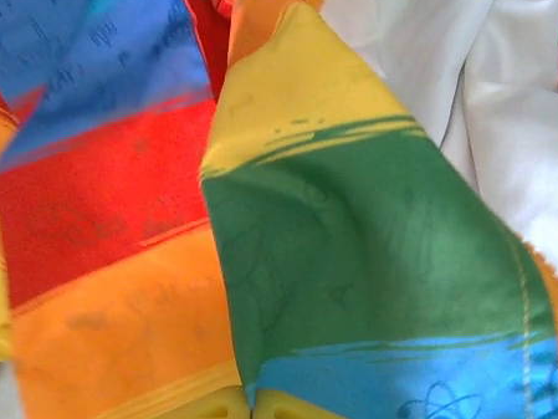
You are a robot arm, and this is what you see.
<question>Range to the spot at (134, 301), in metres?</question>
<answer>0.194 m</answer>
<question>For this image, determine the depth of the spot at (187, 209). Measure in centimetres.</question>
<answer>20.0 cm</answer>
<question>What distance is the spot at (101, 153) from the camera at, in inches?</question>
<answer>7.6 in</answer>
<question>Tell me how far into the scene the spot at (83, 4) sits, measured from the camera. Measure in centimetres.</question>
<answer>21.7 cm</answer>
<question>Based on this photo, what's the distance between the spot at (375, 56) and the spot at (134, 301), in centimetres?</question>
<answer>15.3 cm</answer>
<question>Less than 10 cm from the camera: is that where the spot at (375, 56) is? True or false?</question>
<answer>false</answer>
